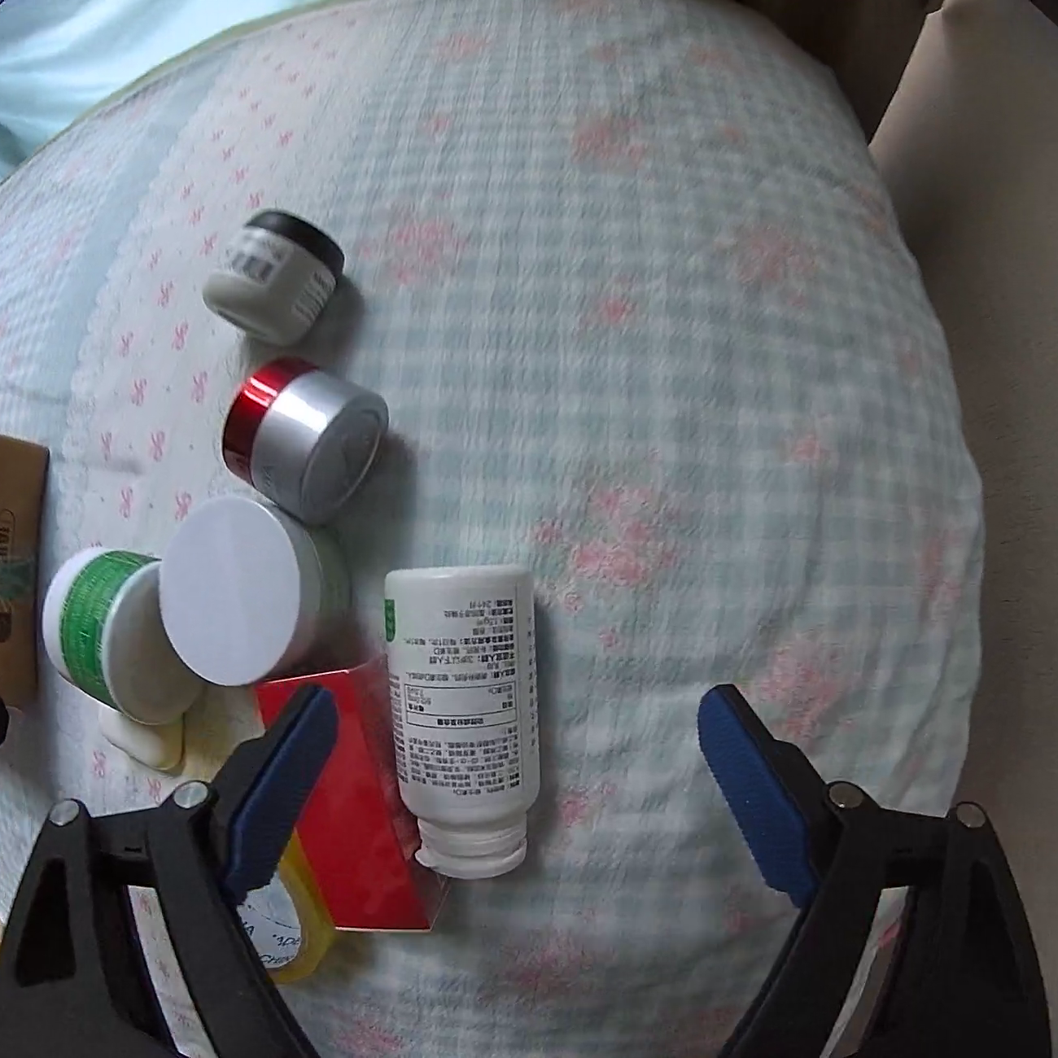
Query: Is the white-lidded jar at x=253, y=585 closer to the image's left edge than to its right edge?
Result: yes
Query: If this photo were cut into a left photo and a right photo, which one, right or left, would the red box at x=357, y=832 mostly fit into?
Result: left
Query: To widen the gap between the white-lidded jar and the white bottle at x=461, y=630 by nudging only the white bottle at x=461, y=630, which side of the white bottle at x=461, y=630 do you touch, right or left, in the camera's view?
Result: left
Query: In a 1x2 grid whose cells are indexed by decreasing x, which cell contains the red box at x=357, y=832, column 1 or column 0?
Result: column 1
